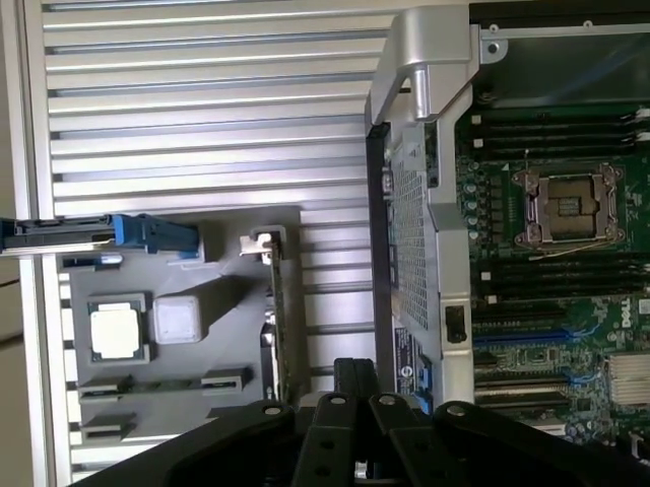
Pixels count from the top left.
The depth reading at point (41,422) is 381 millimeters.
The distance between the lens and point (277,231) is 338 millimeters.
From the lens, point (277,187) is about 379 millimeters away.
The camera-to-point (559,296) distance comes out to 358 millimeters.
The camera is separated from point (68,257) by 334 millimeters.
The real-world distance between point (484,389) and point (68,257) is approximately 381 millimeters.
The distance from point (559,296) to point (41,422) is 499 millimeters.
